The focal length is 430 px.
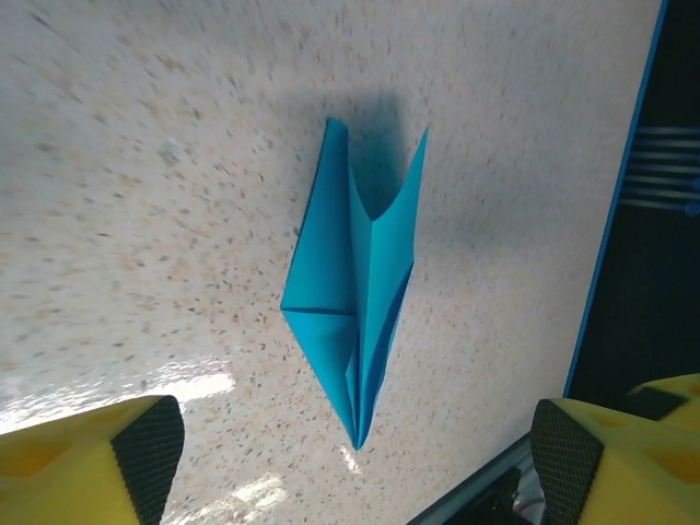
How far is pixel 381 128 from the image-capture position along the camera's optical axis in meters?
0.243

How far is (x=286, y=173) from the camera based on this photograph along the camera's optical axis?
0.203m

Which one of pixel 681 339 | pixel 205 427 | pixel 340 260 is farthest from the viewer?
pixel 681 339

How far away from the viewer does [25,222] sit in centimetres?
13.6

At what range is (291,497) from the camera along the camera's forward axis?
259mm

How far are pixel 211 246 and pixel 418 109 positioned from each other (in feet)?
0.511

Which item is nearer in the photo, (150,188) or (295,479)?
(150,188)

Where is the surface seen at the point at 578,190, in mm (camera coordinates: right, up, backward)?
(273, 85, -506)

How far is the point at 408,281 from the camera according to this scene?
286 mm

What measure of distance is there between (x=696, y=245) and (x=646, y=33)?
30.7 centimetres

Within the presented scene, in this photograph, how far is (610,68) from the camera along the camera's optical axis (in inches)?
19.59

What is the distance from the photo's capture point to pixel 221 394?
0.672 feet

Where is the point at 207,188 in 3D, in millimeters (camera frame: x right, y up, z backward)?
(-59, 30, -177)

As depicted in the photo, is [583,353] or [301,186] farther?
[583,353]

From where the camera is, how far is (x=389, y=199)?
0.262m

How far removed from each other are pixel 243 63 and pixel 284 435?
0.636ft

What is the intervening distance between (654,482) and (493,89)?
0.315 m
